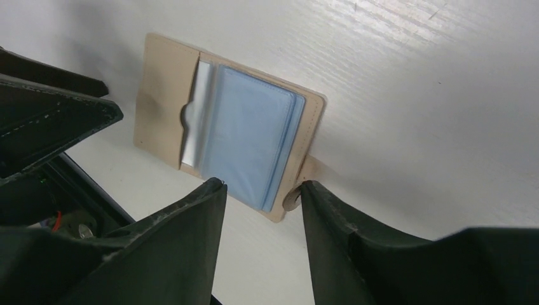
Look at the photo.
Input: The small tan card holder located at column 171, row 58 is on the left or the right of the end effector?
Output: Left.
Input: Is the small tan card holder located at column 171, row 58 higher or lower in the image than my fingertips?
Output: Higher.
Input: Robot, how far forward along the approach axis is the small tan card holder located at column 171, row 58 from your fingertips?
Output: 0.125 m.
